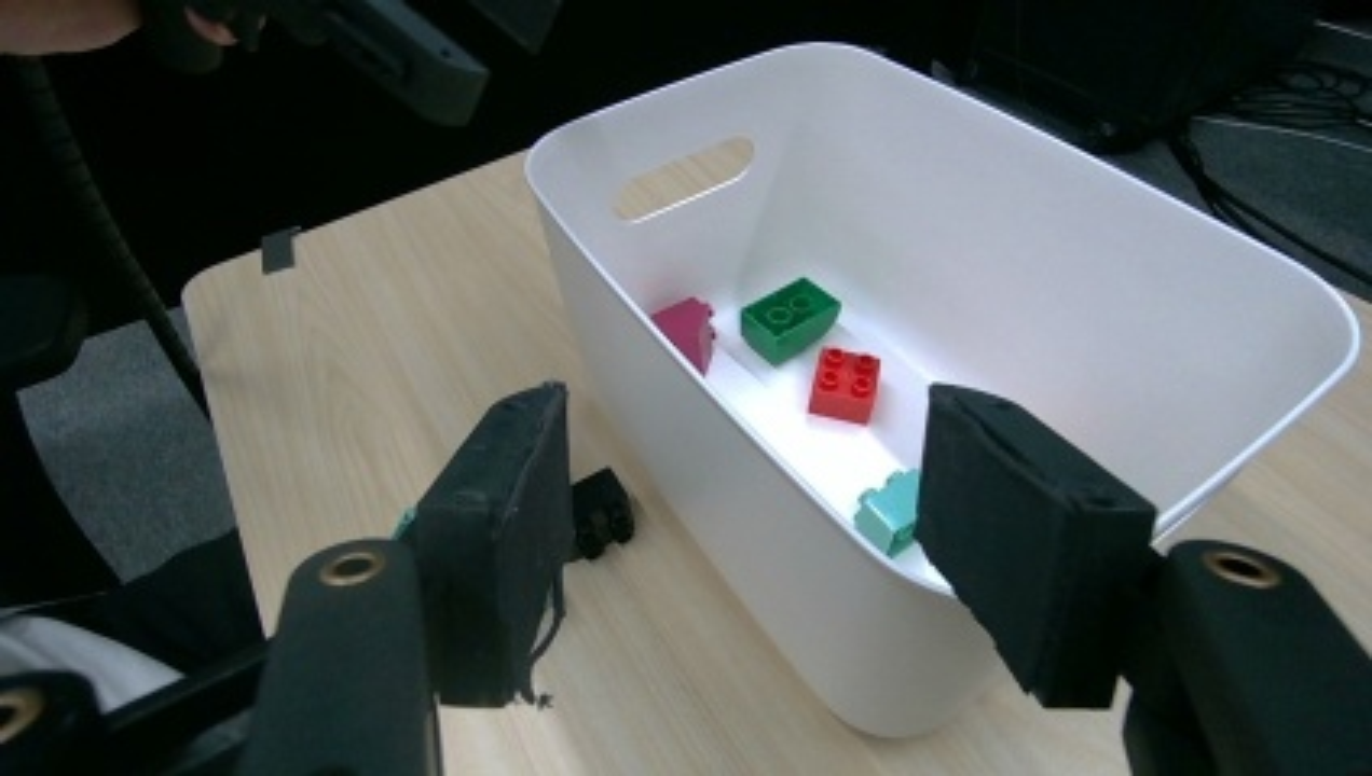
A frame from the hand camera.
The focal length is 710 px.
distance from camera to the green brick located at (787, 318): 39 cm
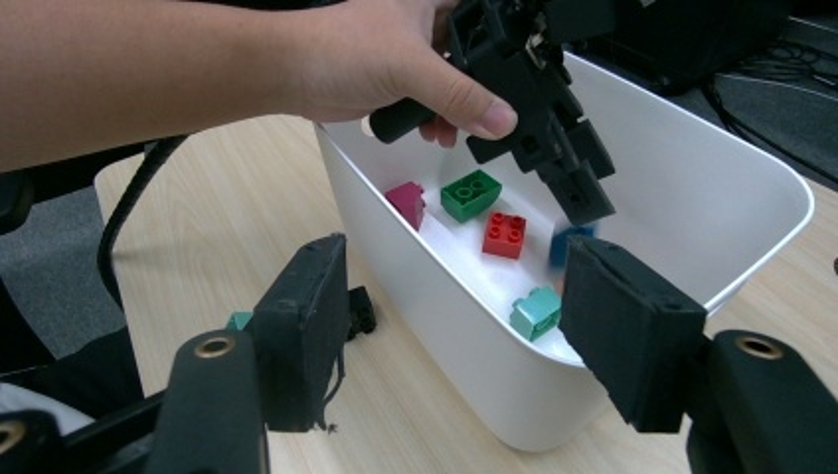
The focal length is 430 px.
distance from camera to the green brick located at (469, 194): 39 cm
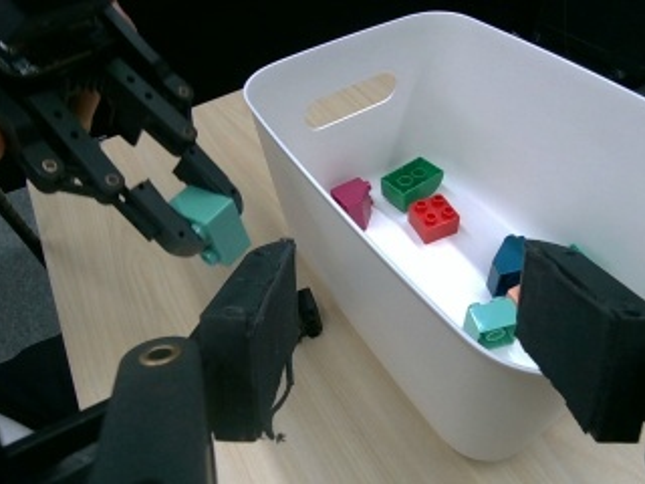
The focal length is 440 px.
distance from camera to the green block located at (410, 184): 38 cm
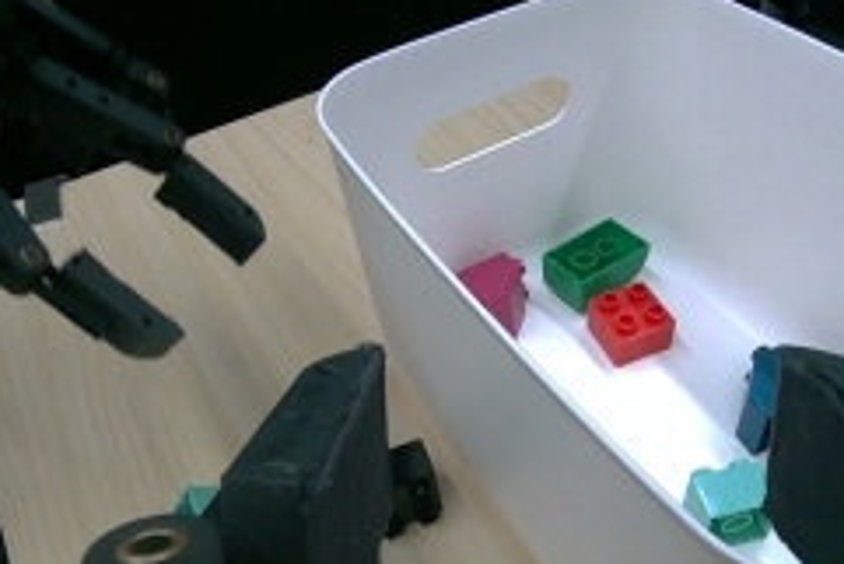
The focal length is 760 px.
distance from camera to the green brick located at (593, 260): 39 cm
